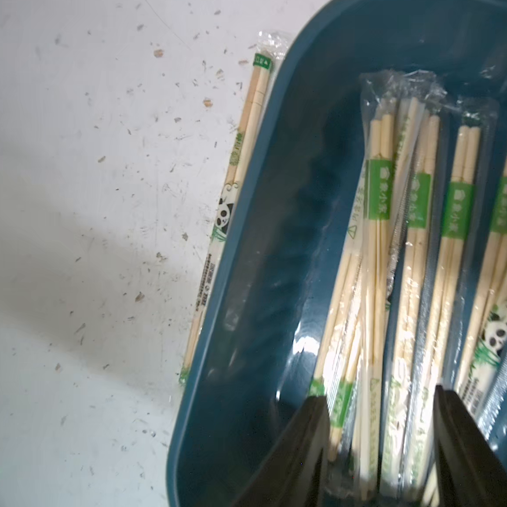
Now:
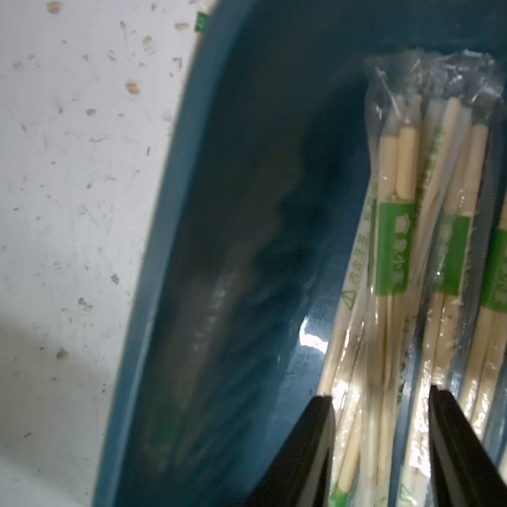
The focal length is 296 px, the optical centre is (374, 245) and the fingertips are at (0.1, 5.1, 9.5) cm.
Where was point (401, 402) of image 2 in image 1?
[390, 307]
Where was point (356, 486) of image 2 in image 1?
[358, 373]
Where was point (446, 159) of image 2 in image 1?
[411, 134]
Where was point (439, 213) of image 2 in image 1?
[409, 170]
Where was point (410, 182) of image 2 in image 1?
[389, 148]
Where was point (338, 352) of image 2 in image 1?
[346, 270]
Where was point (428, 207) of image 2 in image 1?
[401, 165]
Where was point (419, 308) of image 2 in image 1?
[400, 237]
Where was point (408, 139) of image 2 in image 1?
[387, 121]
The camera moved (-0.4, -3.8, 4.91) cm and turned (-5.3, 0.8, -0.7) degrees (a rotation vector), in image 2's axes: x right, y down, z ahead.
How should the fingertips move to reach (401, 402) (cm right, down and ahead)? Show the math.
Same point in image 1: (390, 307)
Lens distortion: small
Without the rotation = (390, 307) rotated by (5.3, -0.8, 0.7) degrees = (385, 279)
Parallax in y = 279 - 402 = -123 px
Pixels from centre = 279 - 245 = 34 px
Depth = (focal length * move down - pixels from centre * move ahead) / parallax = (296 * (-3.8) - 34 * 4.91) / (-123) = (-1124.8 - 166.94) / (-123) = -1291.74 / (-123) = 10.5 cm
Right of the camera ≈ 0.9 cm
Down from the camera ≈ 5.2 cm
From the fingertips = (right, down, depth) - fingertips = (0.9, 5.2, 10.5) - (0.1, 5.1, 9.5) = (0.8, 0.1, 1.0) cm
Would closing now pinch that exact spot? maybe
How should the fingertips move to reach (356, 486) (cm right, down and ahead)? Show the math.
Same point in image 1: (358, 373)
Lens distortion: small
Without the rotation = (358, 373) rotated by (5.3, -0.8, 0.7) degrees = (353, 342)
Parallax in y = 342 - 486 = -144 px
Pixels from centre = 342 - 245 = 97 px
Depth = (focal length * move down - pixels from centre * move ahead) / parallax = (296 * (-3.8) - 97 * 4.91) / (-144) = (-1124.8 - 476.27) / (-144) = -1601.07 / (-144) = 11.1 cm
Right of the camera ≈ -0.7 cm
Down from the camera ≈ 8.4 cm
From the fingertips = (right, down, depth) - fingertips = (-0.7, 8.4, 11.1) - (0.1, 5.1, 9.5) = (-0.8, 3.3, 1.6) cm
Would closing now pinch that exact spot? no
